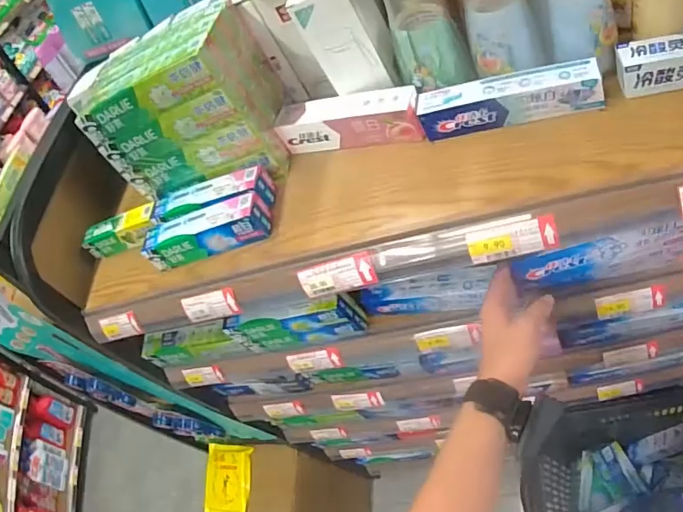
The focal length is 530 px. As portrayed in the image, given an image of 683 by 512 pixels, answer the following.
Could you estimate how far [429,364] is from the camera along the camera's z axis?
89.1cm

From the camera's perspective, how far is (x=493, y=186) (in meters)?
0.557

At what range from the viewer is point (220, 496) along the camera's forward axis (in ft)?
4.456

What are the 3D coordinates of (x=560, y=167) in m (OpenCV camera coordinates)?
(0.231, -0.096, 0.527)

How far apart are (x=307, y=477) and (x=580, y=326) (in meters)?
0.999

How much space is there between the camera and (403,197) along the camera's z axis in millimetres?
603

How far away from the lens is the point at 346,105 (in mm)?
654

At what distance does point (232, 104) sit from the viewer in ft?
2.041

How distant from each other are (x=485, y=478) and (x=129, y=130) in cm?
59.4

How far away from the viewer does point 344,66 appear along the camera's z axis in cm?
62.3

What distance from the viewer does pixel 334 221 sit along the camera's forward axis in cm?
63.2

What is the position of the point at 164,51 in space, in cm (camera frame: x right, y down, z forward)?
(-24.1, -24.5, 61.5)

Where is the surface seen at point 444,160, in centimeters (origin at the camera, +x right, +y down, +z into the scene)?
(11.7, -11.1, 60.4)

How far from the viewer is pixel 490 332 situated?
0.517 m
